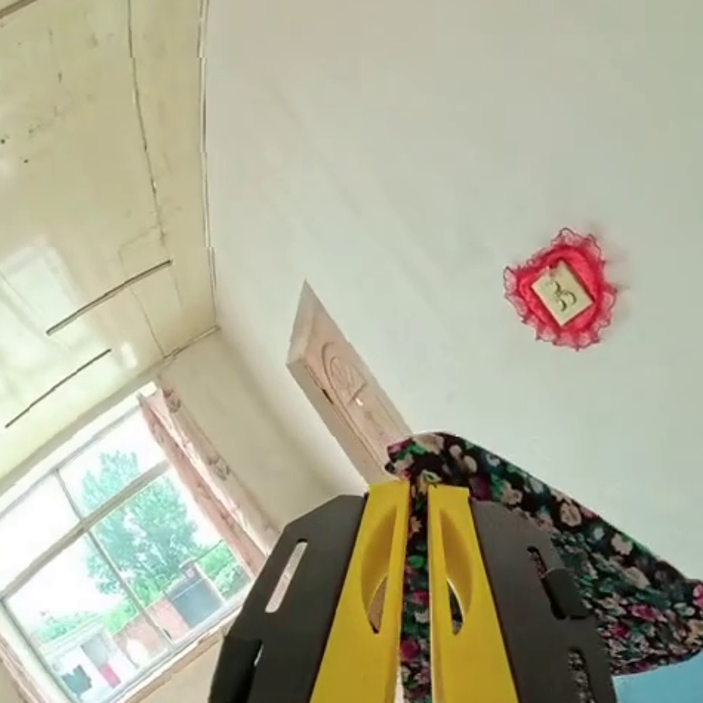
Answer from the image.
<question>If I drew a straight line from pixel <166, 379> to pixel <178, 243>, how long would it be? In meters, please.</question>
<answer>1.40</answer>
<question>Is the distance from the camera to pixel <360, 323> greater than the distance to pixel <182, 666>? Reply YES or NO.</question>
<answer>NO</answer>
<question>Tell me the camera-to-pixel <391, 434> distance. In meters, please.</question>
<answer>1.96</answer>
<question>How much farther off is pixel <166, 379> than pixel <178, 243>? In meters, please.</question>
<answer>0.96</answer>
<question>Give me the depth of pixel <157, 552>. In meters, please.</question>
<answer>3.04</answer>
